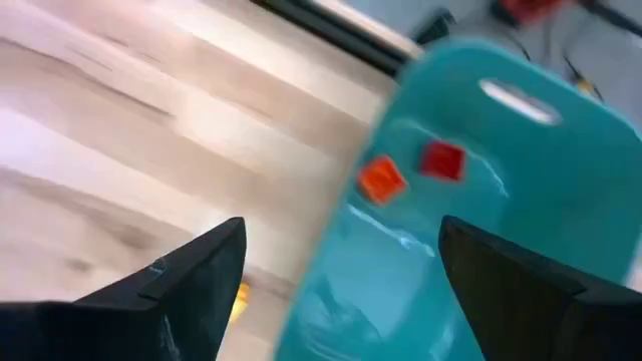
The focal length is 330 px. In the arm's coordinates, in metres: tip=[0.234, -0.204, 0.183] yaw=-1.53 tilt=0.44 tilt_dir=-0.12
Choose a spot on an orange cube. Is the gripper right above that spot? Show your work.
Orange cube: at (381, 178)
Where the gripper would land: (315, 214)
Error right in the picture ≈ 0.058 m
Error up in the picture ≈ 0.033 m
Picture right, in the arm's axes = (cos(yaw), sin(yaw)) = (cos(-1.53), sin(-1.53)) = (0.041, -0.999)
Picture up, in the arm's axes = (-sin(yaw), cos(yaw)) = (0.999, 0.041)
Move = error right × picture right + error up × picture up = 0.058 × (0.041, -0.999) + 0.033 × (0.999, 0.041) = (0.035, -0.057) m
Goal = tip + move = (0.234, -0.204) + (0.035, -0.057) = (0.269, -0.261) m
Length of the move = √(0.035² + (-0.057)²) = 0.067 m
Lined up (within 0.02 m)? 0.067 ≥ 0.02, so no
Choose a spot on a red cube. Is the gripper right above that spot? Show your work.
Red cube: at (441, 161)
Where the gripper would land: (315, 214)
Error right in the picture ≈ 0.114 m
Error up in the picture ≈ 0.048 m
Picture right, in the arm's axes = (cos(yaw), sin(yaw)) = (cos(-1.53), sin(-1.53)) = (0.041, -0.999)
Picture up, in the arm's axes = (-sin(yaw), cos(yaw)) = (0.999, 0.041)
Move = error right × picture right + error up × picture up = 0.114 × (0.041, -0.999) + 0.048 × (0.999, 0.041) = (0.053, -0.112) m
Goal = tip + move = (0.234, -0.204) + (0.053, -0.112) = (0.287, -0.316) m
Length of the move = √(0.053² + (-0.112)²) = 0.124 m
Lined up (within 0.02 m)? 0.124 ≥ 0.02, so no
